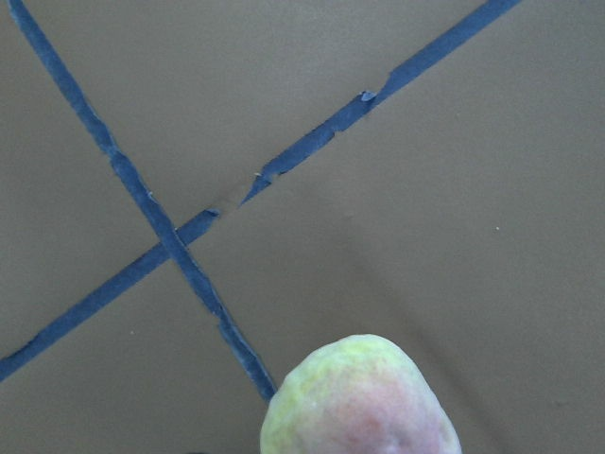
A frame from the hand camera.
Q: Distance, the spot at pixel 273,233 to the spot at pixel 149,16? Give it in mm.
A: about 138 millimetres
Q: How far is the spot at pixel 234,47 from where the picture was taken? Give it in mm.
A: about 231 millimetres
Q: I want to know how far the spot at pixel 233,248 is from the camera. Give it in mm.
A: about 222 millimetres
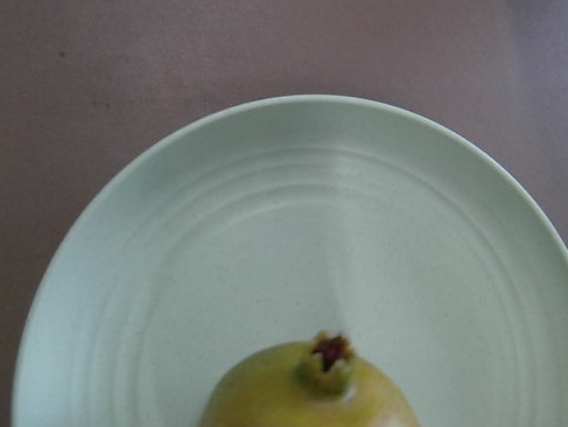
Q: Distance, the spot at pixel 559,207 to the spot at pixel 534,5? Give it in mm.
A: about 106 millimetres
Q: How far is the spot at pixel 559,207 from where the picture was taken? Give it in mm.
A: about 268 millimetres
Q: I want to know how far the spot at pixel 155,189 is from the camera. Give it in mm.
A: about 203 millimetres
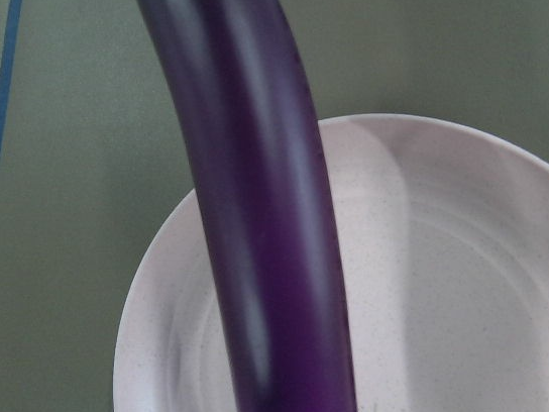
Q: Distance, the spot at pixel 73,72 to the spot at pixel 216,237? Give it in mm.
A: about 220 millimetres
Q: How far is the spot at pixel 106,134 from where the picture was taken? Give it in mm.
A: about 279 millimetres
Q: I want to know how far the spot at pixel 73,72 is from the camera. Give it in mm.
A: about 293 millimetres
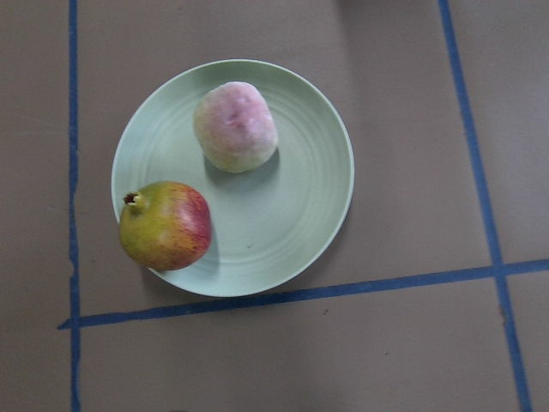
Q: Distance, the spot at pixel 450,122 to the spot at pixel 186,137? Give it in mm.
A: about 264 millimetres
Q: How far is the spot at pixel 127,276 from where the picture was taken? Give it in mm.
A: about 392 millimetres
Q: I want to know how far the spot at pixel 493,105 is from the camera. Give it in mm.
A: about 390 millimetres
